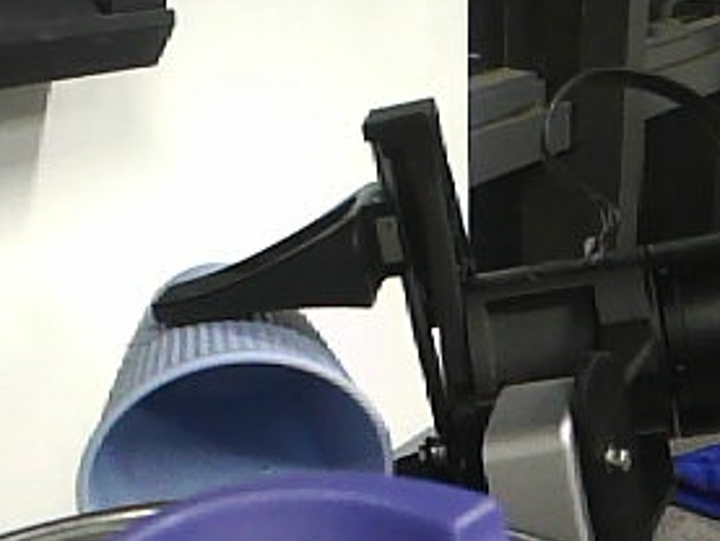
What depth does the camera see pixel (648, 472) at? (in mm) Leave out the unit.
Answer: 325
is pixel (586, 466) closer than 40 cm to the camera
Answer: yes
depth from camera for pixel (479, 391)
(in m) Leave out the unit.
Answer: 0.337
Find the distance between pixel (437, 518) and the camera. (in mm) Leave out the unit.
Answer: 125
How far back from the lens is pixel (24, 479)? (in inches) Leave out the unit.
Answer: 24.2
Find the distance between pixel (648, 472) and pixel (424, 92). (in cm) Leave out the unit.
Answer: 57.9
